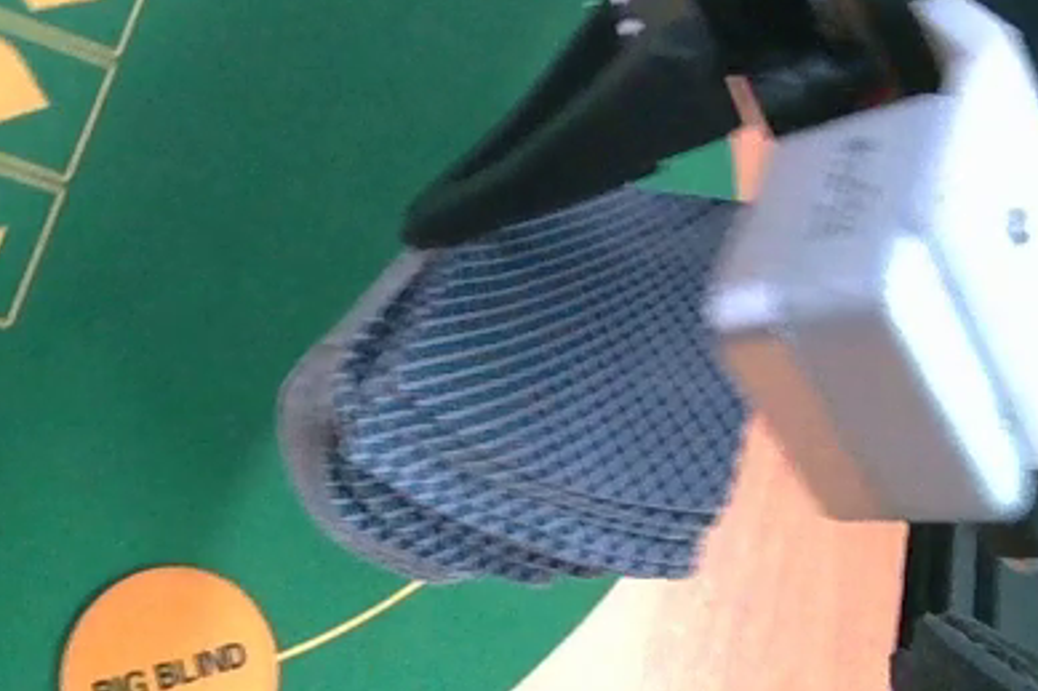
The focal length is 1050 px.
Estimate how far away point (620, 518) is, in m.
0.17
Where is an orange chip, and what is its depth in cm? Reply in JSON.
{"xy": [172, 668], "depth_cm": 23.7}
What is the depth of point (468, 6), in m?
0.36
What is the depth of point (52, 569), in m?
0.24
